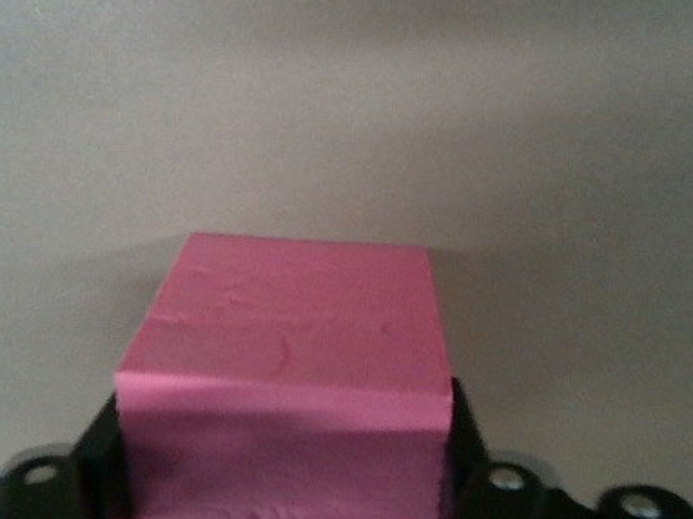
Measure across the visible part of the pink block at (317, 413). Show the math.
Actual size ≈ 5.9 cm
Endpoints: (120, 413), (448, 413)
Size in pixels = 448 - 120 = 328 px
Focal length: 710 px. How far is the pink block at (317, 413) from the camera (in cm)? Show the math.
Distance = focal length × actual size / size in pixels = 710 × 5.9 / 328 = 12.8 cm
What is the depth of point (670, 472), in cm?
19.6
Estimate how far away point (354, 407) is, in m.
0.125
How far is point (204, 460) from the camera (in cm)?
13.0
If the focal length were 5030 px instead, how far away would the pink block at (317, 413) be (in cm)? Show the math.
Distance = focal length × actual size / size in pixels = 5030 × 5.9 / 328 = 90.5 cm
